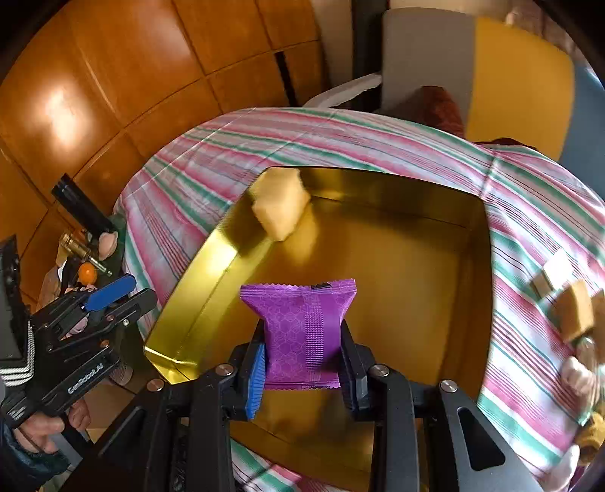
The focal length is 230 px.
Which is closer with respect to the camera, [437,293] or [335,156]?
[437,293]

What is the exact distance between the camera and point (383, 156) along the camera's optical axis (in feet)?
1.083

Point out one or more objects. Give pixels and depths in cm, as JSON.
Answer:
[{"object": "gold tray", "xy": [488, 288], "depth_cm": 14.2}, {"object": "pale yellow block", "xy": [280, 206], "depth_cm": 23.7}]

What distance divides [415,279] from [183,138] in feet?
2.739

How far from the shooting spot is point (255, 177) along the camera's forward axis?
0.376 metres

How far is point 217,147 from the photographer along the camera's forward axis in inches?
20.12

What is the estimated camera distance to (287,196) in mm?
241

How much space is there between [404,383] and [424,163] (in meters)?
0.347

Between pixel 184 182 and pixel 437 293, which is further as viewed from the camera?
pixel 184 182

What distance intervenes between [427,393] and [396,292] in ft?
0.516

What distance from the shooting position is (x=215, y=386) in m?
0.065

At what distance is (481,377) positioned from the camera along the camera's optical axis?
106 mm

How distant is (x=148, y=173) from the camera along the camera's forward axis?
0.577 m

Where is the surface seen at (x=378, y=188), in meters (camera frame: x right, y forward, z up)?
(0.091, 0.249, 0.088)

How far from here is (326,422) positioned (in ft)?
0.538

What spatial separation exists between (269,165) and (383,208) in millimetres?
224

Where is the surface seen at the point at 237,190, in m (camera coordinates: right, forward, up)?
(-0.106, 0.371, 0.127)

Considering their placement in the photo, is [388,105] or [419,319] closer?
[419,319]
